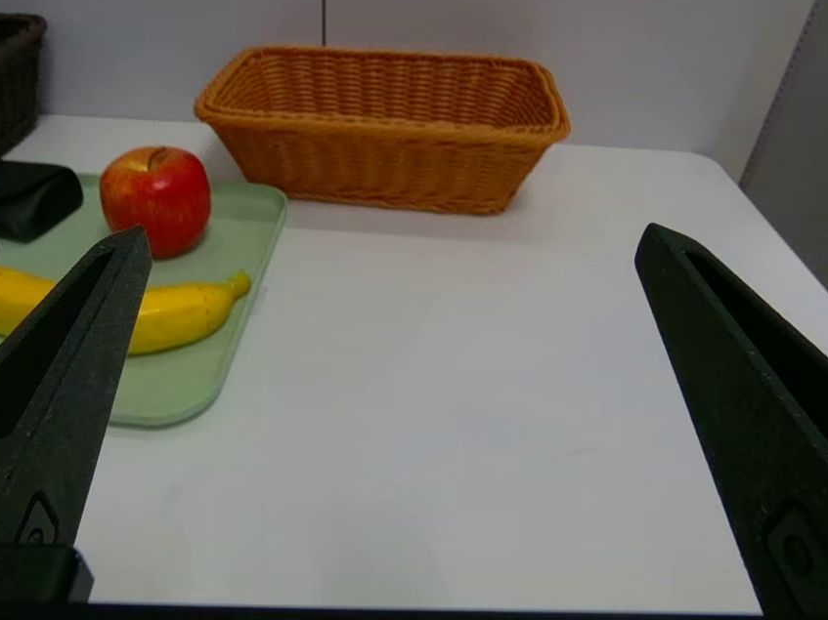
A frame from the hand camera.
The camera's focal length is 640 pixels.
After mirroring the image top-to-bottom, is the apple on the left or right side? Answer in JSON.
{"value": "left"}
Suppose a fan blew on the apple from the side that faces away from the centre of the picture. Which way would it get pushed, right or left? Answer in JSON.
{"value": "right"}
